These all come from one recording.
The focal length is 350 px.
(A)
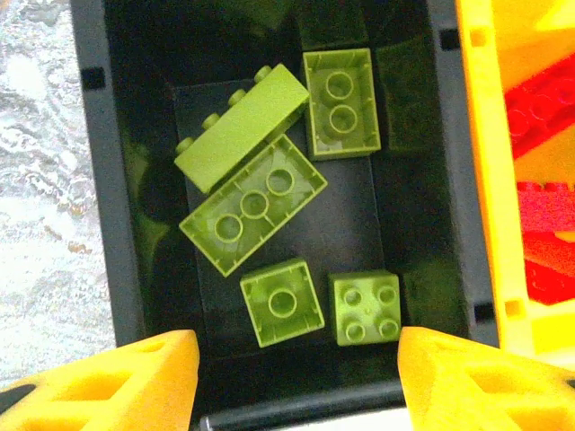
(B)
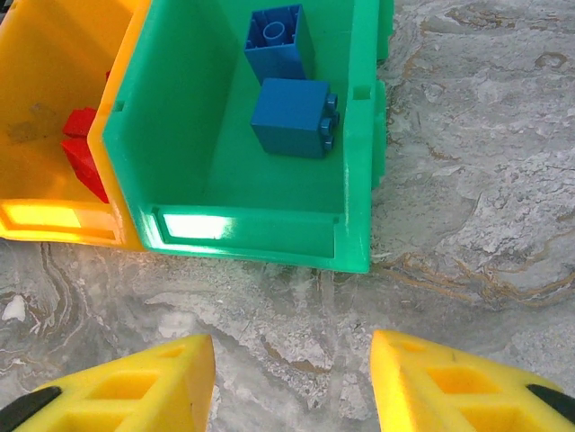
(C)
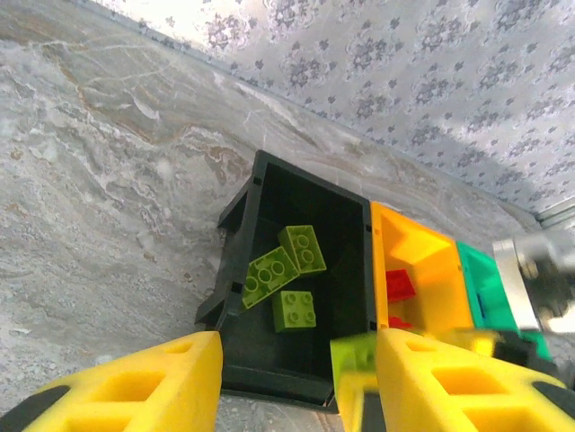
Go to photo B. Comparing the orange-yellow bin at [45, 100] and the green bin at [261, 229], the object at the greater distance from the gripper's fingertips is the orange-yellow bin.
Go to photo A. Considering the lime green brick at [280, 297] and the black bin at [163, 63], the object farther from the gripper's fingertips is the black bin.
